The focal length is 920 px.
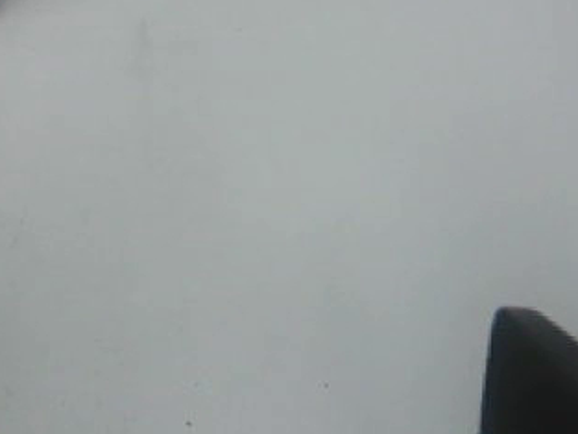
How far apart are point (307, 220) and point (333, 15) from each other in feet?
0.476

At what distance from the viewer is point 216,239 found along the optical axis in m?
0.421

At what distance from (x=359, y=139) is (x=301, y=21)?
0.094m

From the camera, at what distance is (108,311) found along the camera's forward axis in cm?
39.9

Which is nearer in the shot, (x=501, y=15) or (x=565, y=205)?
(x=565, y=205)

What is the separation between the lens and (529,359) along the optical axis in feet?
0.370

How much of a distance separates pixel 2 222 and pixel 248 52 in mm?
160

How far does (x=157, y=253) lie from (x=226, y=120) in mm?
86

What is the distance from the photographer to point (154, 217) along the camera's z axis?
0.429m

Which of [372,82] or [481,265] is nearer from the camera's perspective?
[481,265]

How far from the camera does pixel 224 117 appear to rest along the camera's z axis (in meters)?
0.468

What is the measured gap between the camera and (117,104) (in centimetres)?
47.3

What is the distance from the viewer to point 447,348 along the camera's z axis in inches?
15.32

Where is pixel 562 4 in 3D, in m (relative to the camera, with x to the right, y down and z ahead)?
(0.153, -0.120, 0.520)

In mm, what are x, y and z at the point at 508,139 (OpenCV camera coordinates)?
(108, -39, 459)

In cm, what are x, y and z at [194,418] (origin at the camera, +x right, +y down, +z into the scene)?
(-3.7, 7.8, 37.1)

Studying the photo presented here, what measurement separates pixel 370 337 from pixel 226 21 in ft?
0.694

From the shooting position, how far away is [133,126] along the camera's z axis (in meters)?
0.463

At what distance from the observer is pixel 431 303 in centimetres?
40.2

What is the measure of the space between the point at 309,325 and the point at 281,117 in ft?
0.399

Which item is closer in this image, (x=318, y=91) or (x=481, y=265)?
(x=481, y=265)
